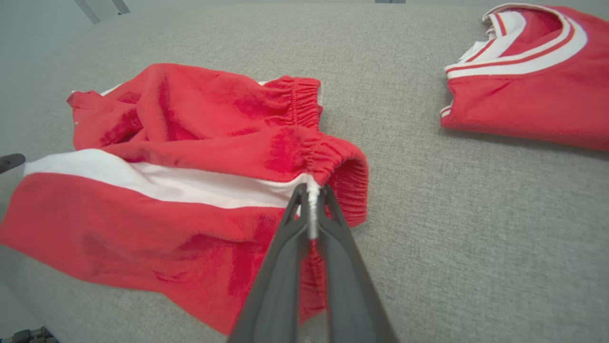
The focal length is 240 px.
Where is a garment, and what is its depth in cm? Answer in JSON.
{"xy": [146, 211], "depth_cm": 12.5}
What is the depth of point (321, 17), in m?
0.291
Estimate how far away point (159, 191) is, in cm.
13.3
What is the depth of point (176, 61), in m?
0.282
